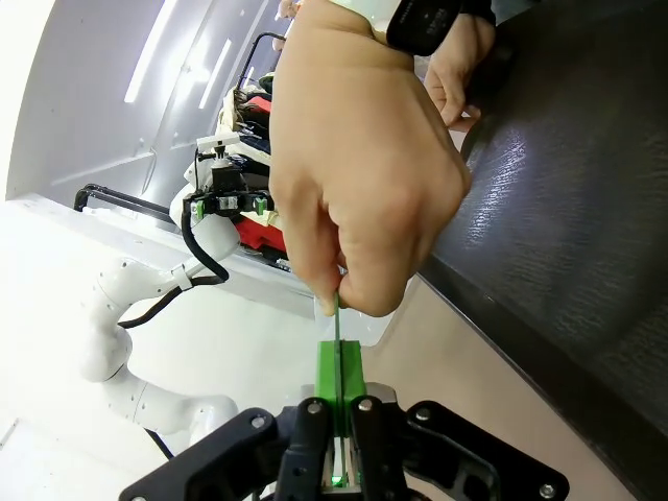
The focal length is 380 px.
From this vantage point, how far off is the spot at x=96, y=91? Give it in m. 2.18
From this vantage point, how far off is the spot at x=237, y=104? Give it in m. 1.76
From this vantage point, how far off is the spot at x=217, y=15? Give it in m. 3.81
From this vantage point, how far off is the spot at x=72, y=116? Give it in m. 2.00
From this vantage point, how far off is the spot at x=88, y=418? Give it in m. 2.06
